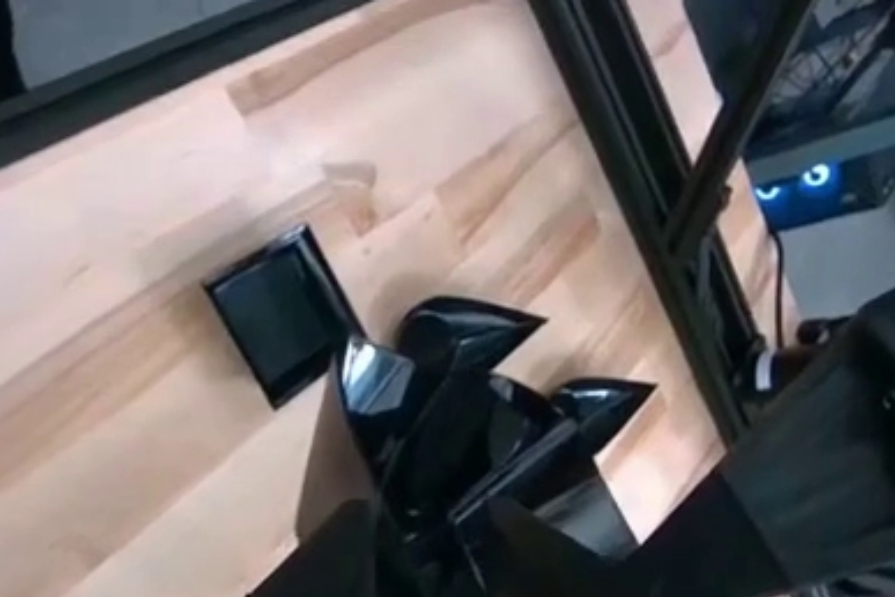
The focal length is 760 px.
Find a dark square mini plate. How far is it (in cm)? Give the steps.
Location: (276, 297)
Endpoints: (237, 347), (339, 287)
Apparent size = √((339 − 237)² + (347 − 287)²) = 118 px
Physical size ≈ 5.4 cm
Depth = focal length × physical size ÷ apparent size = 760 × 5.4 ÷ 118 = 34.8 cm
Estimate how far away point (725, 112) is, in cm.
42.9
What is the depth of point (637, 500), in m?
0.498
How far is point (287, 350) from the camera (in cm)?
33.2
